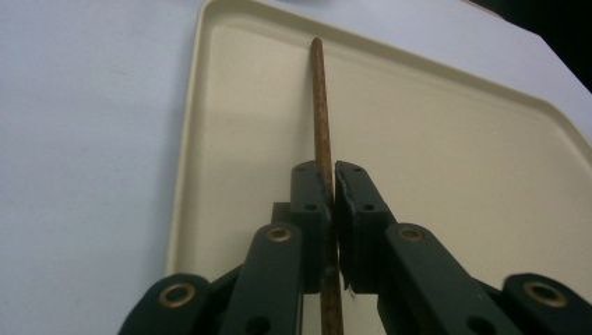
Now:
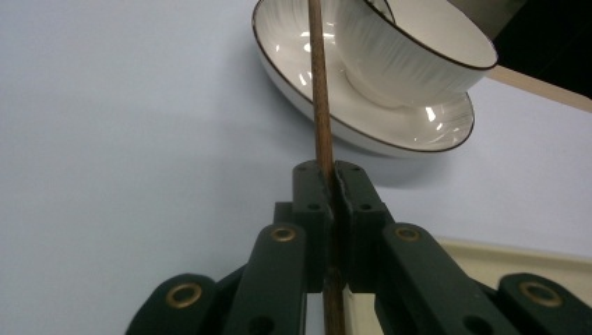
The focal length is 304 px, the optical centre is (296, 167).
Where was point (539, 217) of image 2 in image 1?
[406, 46]
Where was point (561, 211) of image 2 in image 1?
[428, 49]
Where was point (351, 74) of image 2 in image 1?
out of view
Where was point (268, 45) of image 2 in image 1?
out of view
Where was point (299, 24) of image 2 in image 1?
out of view
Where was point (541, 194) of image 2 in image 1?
[413, 36]
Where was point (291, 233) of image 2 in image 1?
on the gripper
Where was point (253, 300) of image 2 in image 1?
on the gripper
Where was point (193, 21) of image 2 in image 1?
out of view
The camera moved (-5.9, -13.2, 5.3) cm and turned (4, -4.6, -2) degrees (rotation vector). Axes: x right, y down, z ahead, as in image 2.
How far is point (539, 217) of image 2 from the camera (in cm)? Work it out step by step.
Match in image 1: (406, 46)
Lens distortion: small
Corrected for the turn = (406, 46) rotated by (-4, 4.6, 2) degrees = (435, 71)
Disparity in y = 71 − 217 = -146 px
Pixels from centre = 71 − 167 = -96 px
Depth = (focal length × move down − pixels from centre × move ahead) / disparity = (304 × (-13.2) − (-96) × 5.3) / (-146) = (-4012.8 − (-508.8)) / (-146) = -3504 / (-146) = 24.0 cm
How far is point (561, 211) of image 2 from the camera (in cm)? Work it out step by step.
Match in image 1: (428, 49)
Lens distortion: small
Corrected for the turn = (428, 49) rotated by (-4, 4.6, 2) degrees = (458, 74)
Disparity in y = 74 − 211 = -137 px
Pixels from centre = 74 − 167 = -93 px
Depth = (focal length × move down − pixels from centre × move ahead) / disparity = (304 × (-13.2) − (-93) × 5.3) / (-137) = (-4012.8 − (-492.9)) / (-137) = -3519.9 / (-137) = 25.7 cm
